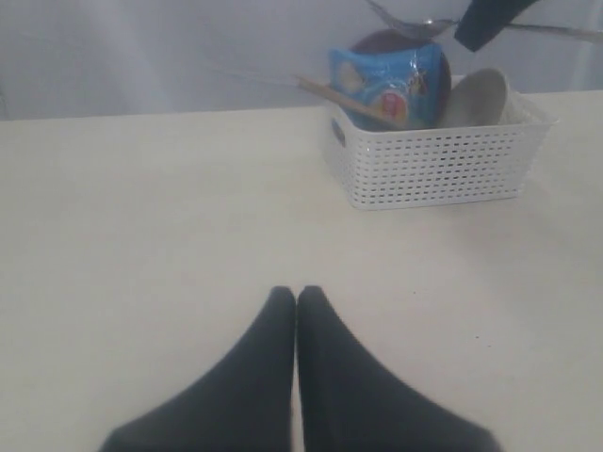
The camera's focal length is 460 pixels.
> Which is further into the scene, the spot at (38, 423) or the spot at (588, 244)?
The spot at (588, 244).
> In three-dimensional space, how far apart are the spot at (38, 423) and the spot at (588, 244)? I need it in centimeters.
46.6 cm.
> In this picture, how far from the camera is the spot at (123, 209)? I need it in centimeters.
45.3 cm.
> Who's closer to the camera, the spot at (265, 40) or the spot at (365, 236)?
The spot at (365, 236).
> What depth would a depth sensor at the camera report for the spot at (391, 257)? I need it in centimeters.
41.0 cm.
